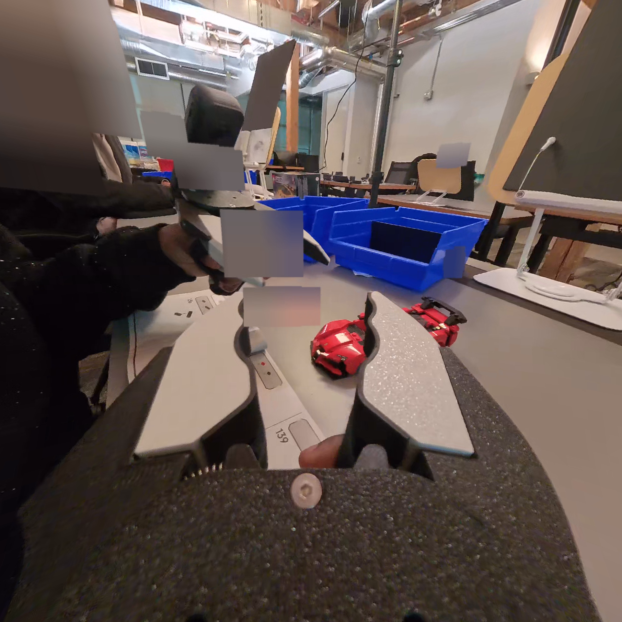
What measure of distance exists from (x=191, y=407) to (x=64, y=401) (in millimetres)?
241

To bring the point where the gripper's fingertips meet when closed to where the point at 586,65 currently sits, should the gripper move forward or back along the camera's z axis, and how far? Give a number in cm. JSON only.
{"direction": "forward", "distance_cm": 25.9}

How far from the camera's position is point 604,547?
153mm

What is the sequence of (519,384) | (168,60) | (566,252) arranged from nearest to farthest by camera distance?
(519,384), (566,252), (168,60)

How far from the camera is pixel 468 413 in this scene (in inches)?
2.73

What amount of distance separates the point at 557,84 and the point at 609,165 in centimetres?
17.5

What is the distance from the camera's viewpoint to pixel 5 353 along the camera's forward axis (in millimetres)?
189

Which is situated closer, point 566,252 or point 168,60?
point 566,252

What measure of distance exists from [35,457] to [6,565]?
0.063 meters

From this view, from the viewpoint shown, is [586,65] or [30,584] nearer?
[30,584]

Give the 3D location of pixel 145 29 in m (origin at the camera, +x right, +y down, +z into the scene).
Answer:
(-2.607, -4.449, 4.121)

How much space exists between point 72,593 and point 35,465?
0.214 meters

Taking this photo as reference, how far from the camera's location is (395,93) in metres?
4.980

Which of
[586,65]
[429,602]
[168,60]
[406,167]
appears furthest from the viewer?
[168,60]

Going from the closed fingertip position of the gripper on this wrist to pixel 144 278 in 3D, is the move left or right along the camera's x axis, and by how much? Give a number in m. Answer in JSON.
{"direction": "left", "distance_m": 0.187}

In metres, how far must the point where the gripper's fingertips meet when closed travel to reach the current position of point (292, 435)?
0.122

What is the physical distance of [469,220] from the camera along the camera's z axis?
0.587 metres

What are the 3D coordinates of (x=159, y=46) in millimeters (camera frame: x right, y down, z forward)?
(-2576, -4508, 4448)

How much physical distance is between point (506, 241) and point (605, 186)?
1687 millimetres

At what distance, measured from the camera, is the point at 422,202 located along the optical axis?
1969 mm

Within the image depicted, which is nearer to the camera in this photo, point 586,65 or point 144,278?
point 144,278

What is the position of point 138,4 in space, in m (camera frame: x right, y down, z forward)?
(-2.468, -4.394, 3.740)

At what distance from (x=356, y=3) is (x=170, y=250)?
5.543 m

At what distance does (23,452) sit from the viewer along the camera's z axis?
175 mm

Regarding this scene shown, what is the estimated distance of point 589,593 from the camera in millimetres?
42

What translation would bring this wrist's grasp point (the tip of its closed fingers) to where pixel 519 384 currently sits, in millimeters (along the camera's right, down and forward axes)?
(217, 84, 126)

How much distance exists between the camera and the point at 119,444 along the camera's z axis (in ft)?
0.199
